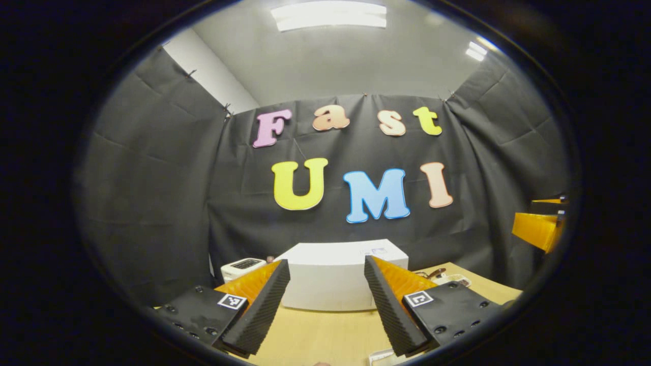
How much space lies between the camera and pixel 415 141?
0.976m

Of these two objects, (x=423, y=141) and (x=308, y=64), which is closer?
(x=423, y=141)

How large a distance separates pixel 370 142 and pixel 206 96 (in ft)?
4.759

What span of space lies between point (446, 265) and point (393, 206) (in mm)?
554

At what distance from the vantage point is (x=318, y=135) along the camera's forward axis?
105.9 cm

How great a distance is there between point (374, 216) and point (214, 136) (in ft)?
4.578

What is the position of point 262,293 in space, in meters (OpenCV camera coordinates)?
(-0.042, 0.080, 0.080)

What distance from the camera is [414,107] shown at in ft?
3.463

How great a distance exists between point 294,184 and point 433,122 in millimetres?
1191

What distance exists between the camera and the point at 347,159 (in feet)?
3.207

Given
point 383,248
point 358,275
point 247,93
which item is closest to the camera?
point 358,275

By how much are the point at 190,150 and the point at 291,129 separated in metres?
0.770

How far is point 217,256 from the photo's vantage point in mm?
854

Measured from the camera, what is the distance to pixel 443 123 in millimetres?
996

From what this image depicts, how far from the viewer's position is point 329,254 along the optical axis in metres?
0.556

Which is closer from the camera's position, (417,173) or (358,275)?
(358,275)

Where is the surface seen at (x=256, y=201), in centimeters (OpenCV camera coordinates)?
(-43.2, 10.3, 94.3)

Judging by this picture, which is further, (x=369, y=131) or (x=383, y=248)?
(x=369, y=131)

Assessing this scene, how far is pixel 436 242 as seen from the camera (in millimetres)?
743

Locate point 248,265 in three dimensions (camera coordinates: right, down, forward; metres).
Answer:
(-0.359, 0.417, 0.615)

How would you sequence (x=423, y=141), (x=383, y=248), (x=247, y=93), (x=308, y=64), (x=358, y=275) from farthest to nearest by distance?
1. (x=247, y=93)
2. (x=308, y=64)
3. (x=423, y=141)
4. (x=383, y=248)
5. (x=358, y=275)

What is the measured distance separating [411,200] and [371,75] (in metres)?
2.254

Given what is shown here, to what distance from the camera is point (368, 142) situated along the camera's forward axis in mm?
997
